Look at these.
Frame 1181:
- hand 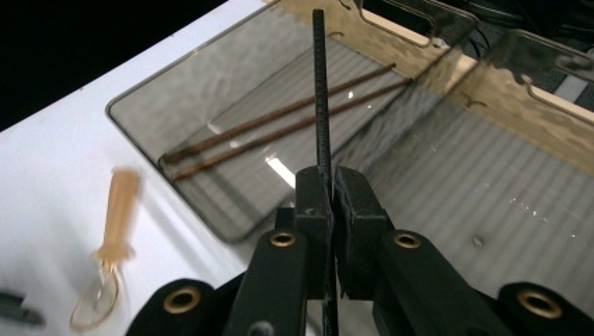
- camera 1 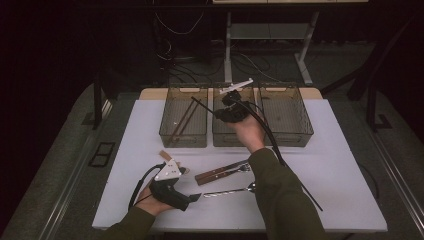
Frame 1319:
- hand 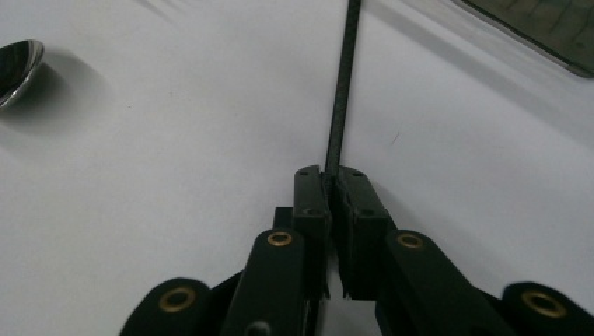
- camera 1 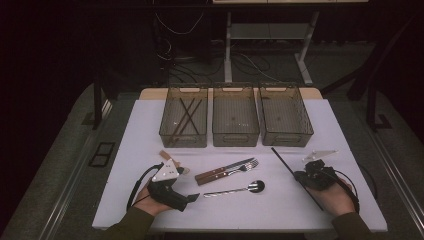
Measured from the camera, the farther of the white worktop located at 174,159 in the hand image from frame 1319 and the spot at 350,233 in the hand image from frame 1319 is the white worktop located at 174,159 in the hand image from frame 1319.
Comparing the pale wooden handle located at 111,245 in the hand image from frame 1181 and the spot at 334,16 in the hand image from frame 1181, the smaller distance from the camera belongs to the pale wooden handle located at 111,245 in the hand image from frame 1181.
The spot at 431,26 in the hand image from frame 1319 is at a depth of 0.136 metres.
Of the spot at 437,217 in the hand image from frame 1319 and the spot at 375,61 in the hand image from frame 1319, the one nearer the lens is the spot at 437,217 in the hand image from frame 1319.
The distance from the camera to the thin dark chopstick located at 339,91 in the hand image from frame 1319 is 0.125 metres.
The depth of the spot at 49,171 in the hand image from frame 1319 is 0.115 metres.
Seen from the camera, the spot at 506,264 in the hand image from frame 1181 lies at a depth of 0.213 metres.
